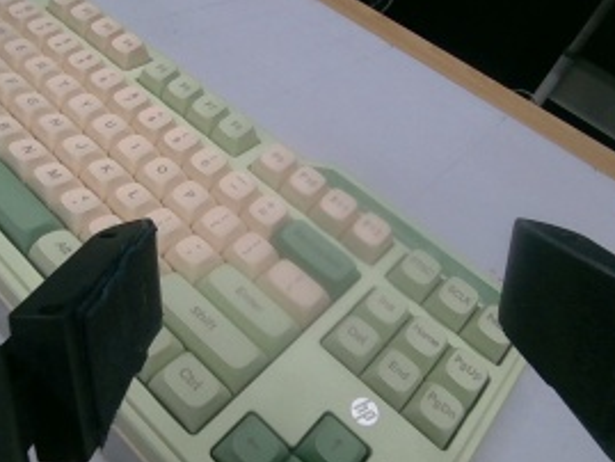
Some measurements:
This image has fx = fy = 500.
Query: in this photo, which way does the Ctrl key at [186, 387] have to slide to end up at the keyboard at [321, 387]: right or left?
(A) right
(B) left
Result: A
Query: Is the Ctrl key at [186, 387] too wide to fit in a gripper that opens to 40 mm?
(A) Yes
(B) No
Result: B
